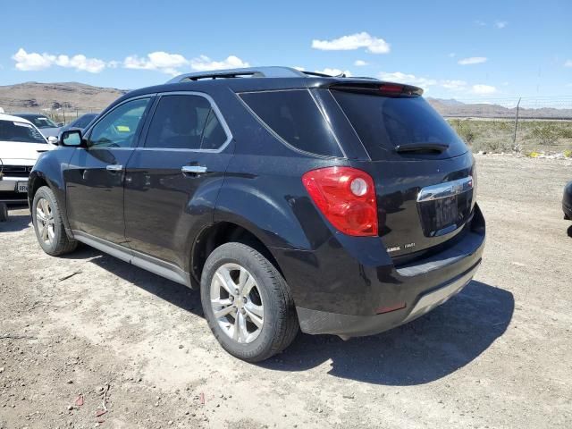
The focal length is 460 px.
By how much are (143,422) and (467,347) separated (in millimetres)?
2220

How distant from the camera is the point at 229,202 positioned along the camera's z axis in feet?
9.36

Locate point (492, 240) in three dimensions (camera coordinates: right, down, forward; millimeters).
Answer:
(2661, 339, 5887)

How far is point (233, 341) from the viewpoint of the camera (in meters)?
3.06

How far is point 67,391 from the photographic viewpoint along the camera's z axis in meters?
2.71

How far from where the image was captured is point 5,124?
8.95 m

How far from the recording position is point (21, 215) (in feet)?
24.4

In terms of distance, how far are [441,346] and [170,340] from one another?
6.39ft

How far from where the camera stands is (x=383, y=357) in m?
3.13

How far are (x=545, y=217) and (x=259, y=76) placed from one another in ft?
19.4

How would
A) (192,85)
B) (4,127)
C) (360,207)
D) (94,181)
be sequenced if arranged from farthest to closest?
(4,127)
(94,181)
(192,85)
(360,207)

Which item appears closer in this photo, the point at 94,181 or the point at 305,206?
the point at 305,206

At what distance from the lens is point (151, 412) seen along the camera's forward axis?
2.54 metres

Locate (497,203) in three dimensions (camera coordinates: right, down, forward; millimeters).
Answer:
(3770, -199, 8164)

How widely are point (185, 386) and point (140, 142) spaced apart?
1.98 metres

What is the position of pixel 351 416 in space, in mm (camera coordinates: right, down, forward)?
(362, 1111, 2523)

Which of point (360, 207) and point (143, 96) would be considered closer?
point (360, 207)

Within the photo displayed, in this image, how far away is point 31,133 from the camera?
9188 millimetres

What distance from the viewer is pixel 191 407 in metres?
2.58

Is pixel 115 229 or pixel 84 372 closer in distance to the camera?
pixel 84 372

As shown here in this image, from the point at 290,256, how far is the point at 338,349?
103 centimetres

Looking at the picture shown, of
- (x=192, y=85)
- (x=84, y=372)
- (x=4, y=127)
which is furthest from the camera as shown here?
(x=4, y=127)

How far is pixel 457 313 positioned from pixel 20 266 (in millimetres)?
4365
